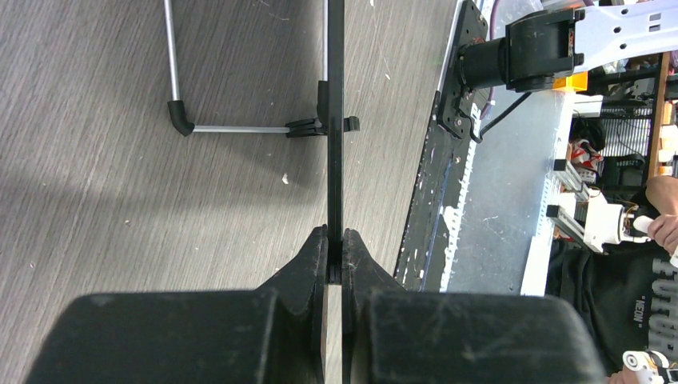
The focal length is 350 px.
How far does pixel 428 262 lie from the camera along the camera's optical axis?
1.581 feet

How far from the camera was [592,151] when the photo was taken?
10.978 ft

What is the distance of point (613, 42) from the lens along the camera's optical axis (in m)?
0.363

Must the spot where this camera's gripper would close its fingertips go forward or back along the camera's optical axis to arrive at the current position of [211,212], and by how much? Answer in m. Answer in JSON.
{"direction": "forward", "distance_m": 0.123}

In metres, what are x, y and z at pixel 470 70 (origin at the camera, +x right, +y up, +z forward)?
(0.185, 0.173, 0.481)

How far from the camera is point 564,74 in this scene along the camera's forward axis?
400 mm

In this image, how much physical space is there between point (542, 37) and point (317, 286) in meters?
0.444

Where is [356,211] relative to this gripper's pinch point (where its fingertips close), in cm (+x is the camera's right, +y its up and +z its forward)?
(2.2, -0.1, 23.3)

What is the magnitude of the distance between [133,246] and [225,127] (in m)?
0.109

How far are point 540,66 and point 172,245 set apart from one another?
432 mm

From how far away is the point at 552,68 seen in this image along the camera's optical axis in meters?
0.396

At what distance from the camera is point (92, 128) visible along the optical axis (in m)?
0.217

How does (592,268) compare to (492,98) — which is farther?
(592,268)

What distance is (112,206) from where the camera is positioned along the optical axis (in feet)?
0.745

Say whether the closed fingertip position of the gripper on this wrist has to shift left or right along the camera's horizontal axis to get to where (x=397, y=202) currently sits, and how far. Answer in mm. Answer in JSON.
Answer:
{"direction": "right", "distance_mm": 76}

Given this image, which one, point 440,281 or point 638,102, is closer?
point 440,281

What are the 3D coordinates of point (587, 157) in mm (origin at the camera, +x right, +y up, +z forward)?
(2454, 366, 3375)

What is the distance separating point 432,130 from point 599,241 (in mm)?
801

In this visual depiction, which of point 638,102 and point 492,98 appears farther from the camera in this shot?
point 638,102

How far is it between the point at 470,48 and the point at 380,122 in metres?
0.200

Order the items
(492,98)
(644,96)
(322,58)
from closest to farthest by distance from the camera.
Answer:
(322,58)
(492,98)
(644,96)

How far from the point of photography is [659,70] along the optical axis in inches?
89.27

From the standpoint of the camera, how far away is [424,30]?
0.447 metres

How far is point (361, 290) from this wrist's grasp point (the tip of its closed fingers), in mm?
70

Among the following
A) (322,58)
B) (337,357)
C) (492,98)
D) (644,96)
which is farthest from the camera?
(644,96)

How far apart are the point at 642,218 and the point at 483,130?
70.3 cm

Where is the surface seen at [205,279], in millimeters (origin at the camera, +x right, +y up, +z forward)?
(-105, -68, 273)
